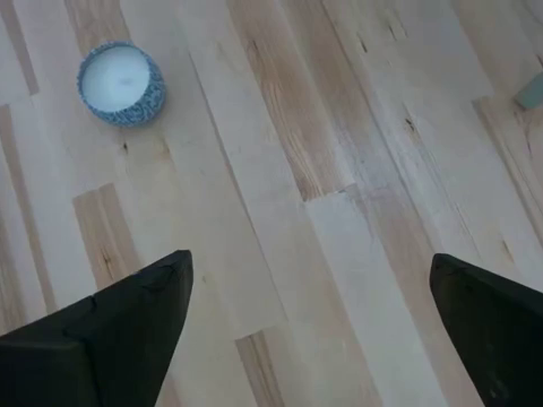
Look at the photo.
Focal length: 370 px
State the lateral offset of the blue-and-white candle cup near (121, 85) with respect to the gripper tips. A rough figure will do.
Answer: Left by 13 cm.
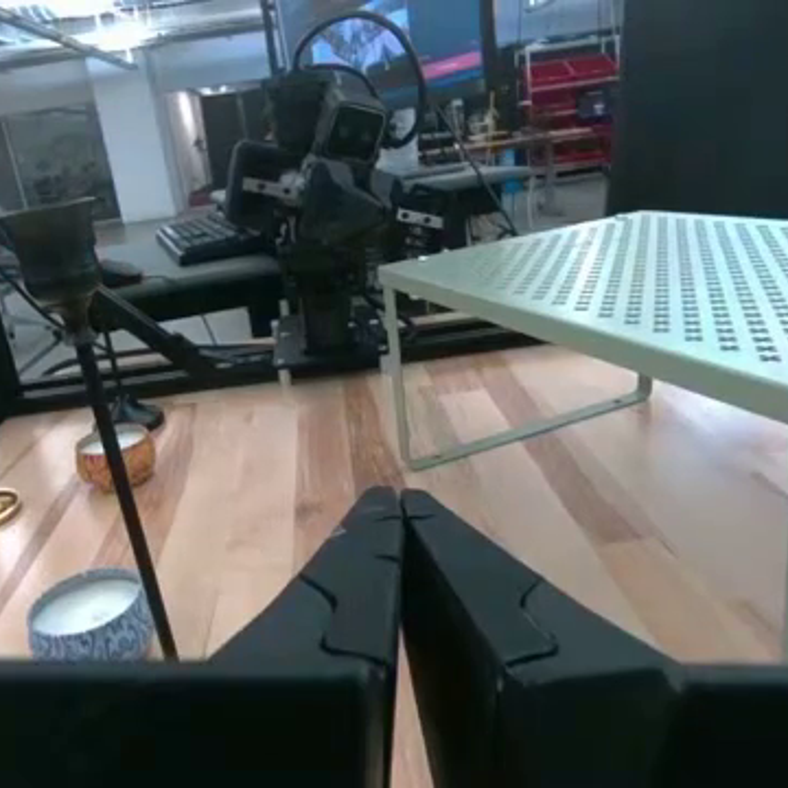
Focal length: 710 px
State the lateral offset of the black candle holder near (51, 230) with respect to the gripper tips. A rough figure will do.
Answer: Left by 10 cm.
